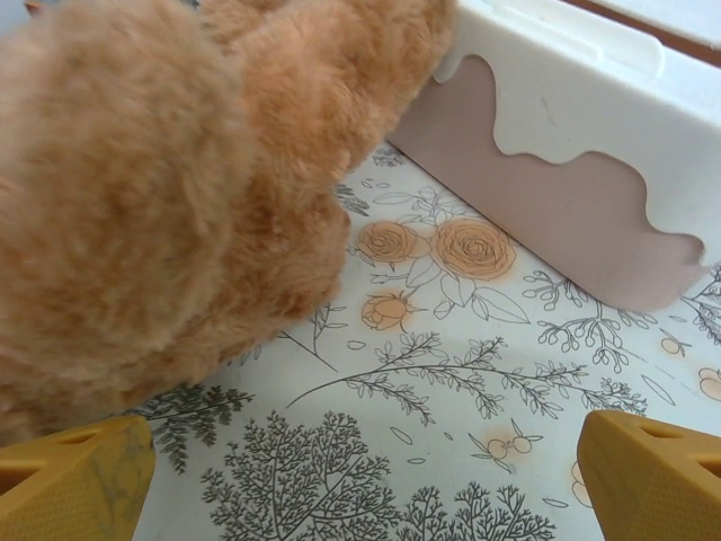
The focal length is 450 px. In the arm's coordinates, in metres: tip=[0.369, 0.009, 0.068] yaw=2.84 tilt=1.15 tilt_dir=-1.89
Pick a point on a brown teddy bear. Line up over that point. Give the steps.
Brown teddy bear: at (178, 143)
Going straight down, the gripper lands at: (358, 506)
Error right in the image ~ -0.029 m
Error up in the image ~ 0.021 m
Image right, in the arm's axes = (cos(yaw), sin(yaw)) = (cos(2.84), sin(2.84)) = (-0.955, 0.297)
Image up, in the arm's axes = (-sin(yaw), cos(yaw)) = (-0.297, -0.955)
Move = error right * image right + error up * image up = -0.029 * (-0.955, 0.297) + 0.021 * (-0.297, -0.955) = (0.021, -0.029) m
Goal = tip + move = (0.369, 0.009) + (0.021, -0.029) = (0.390, -0.020) m
Distance to move = sqrt(0.021**2 + (-0.029)**2) = 0.036 m
Lined up before the move (within 0.02 m)? 0.036 >= 0.02, so no
